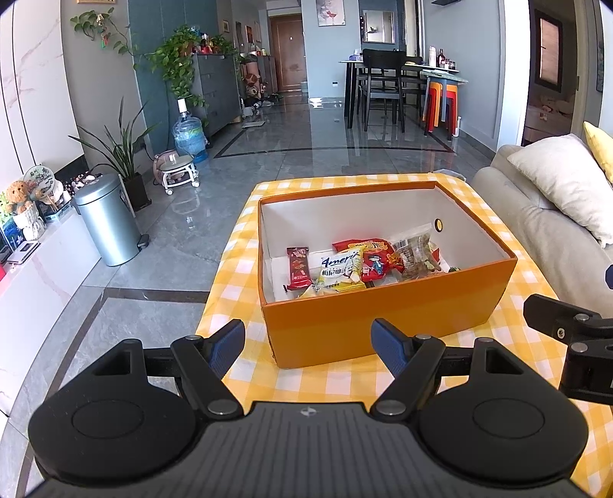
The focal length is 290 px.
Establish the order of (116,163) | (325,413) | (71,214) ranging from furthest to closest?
(116,163) > (71,214) > (325,413)

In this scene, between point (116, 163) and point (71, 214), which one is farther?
point (116, 163)

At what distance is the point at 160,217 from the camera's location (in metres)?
1.507

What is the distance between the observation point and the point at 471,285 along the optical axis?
278mm

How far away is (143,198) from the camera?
1.614 m

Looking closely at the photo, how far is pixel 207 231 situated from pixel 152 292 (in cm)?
43.6

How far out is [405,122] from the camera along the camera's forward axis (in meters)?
2.955

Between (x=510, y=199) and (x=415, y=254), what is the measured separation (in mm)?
575

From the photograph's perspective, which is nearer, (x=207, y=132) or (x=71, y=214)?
(x=71, y=214)

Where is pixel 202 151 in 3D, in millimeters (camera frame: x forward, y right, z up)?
(2235, -913, 903)

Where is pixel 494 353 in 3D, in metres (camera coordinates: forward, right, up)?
(0.078, 0.063, -0.033)

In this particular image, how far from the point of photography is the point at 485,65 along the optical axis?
171.7 cm

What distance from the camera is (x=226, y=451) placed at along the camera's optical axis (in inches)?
1.79

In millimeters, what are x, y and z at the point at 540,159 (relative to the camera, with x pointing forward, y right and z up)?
(577, 657, 274)

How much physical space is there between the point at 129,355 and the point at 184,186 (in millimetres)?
2006

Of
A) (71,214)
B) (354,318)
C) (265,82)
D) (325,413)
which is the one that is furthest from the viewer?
(265,82)

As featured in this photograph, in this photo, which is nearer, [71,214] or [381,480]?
[381,480]

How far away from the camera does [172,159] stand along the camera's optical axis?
1737 millimetres

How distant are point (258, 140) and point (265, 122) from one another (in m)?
0.871

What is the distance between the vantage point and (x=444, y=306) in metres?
0.291

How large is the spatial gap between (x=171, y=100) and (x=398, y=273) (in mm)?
2644

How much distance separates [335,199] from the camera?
1.408ft

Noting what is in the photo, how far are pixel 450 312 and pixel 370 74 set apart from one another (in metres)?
2.934
